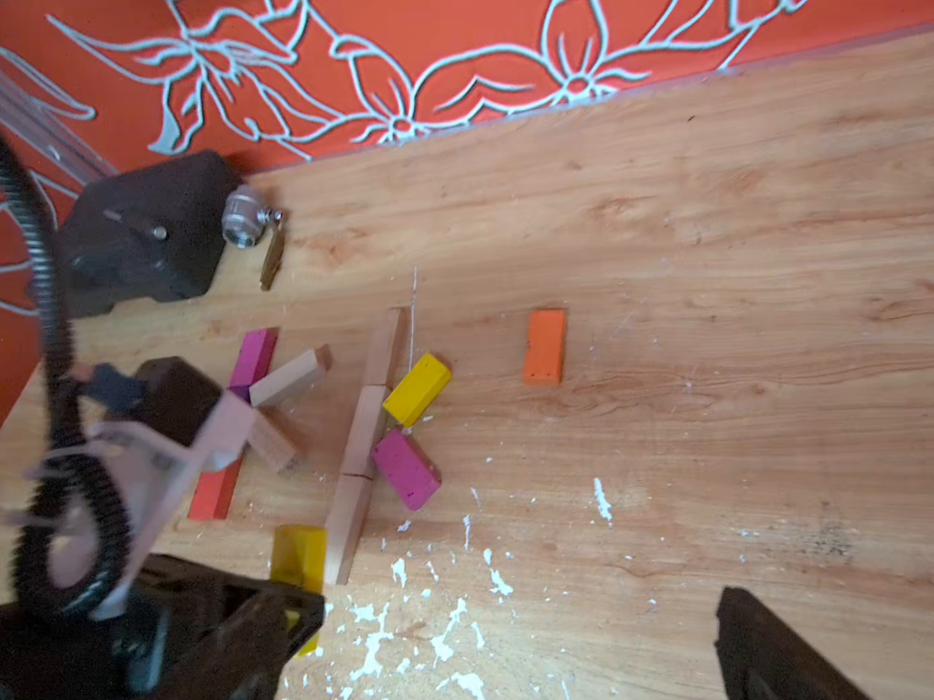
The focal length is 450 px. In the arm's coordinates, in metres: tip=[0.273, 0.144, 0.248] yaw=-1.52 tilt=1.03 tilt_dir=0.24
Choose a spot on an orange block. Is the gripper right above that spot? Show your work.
Orange block: pixel (545, 346)
Going straight down, the gripper lands at: (617, 638)
Gap right in the picture: about -0.033 m
Gap up in the picture: about 0.197 m
Picture right, in the arm's axes = (cos(yaw), sin(yaw)) = (cos(-1.52), sin(-1.52)) = (0.051, -0.999)
Picture up, in the arm's axes = (-sin(yaw), cos(yaw)) = (0.999, 0.051)
Move = gap right * picture right + gap up * picture up = -0.033 * (0.051, -0.999) + 0.197 * (0.999, 0.051) = (0.195, 0.043) m
Goal = tip + move = (0.273, 0.144) + (0.195, 0.043) = (0.468, 0.187) m
Distance to move = sqrt(0.195^2 + 0.043^2) = 0.200 m
Lined up (within 0.02 m)? 0.200 >= 0.02, so no
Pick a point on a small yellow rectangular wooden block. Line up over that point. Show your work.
Small yellow rectangular wooden block: pixel (424, 380)
Going straight down, the gripper lands at: (617, 638)
Gap right in the picture: about -0.143 m
Gap up in the picture: about 0.183 m
Picture right, in the arm's axes = (cos(yaw), sin(yaw)) = (cos(-1.52), sin(-1.52)) = (0.051, -0.999)
Picture up, in the arm's axes = (-sin(yaw), cos(yaw)) = (0.999, 0.051)
Move = gap right * picture right + gap up * picture up = -0.143 * (0.051, -0.999) + 0.183 * (0.999, 0.051) = (0.176, 0.152) m
Goal = tip + move = (0.273, 0.144) + (0.176, 0.152) = (0.449, 0.296) m
Distance to move = sqrt(0.176^2 + 0.152^2) = 0.233 m
Lined up to begin with (within 0.02 m)? 0.233 >= 0.02, so no
